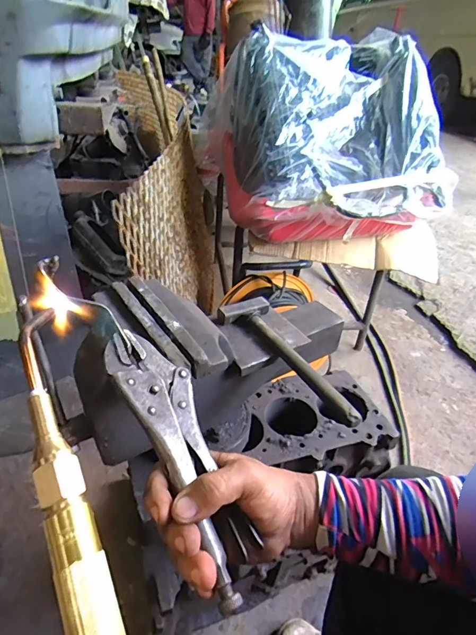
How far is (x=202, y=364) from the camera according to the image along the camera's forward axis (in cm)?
43.1

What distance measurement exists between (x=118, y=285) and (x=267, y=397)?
342 mm

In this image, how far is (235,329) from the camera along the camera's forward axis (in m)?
0.609

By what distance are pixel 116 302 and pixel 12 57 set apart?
1.809ft

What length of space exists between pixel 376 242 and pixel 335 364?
0.427 meters

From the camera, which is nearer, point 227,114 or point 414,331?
point 227,114

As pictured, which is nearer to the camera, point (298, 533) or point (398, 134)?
point (298, 533)

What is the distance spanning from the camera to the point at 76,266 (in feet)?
3.577

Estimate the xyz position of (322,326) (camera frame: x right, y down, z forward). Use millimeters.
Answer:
(140, 15, 660)

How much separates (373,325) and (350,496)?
1277mm

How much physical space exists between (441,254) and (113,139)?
1.604 metres

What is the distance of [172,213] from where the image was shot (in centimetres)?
99.5

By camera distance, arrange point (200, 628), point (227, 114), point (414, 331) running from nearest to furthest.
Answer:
1. point (200, 628)
2. point (227, 114)
3. point (414, 331)

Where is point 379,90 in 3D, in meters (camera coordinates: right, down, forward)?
(0.364, -0.585, 1.028)

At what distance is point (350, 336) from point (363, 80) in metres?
0.788

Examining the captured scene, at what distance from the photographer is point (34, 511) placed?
847 millimetres

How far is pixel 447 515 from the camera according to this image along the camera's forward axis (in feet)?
0.987

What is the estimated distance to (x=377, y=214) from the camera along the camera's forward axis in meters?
0.869

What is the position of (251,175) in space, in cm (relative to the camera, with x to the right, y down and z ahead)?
(3.3, -34.9, 97.7)

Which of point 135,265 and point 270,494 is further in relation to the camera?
point 135,265

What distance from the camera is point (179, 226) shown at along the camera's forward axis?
1.059 m

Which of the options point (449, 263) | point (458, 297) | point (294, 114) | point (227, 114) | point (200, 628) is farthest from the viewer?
point (449, 263)

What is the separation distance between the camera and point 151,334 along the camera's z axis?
457mm
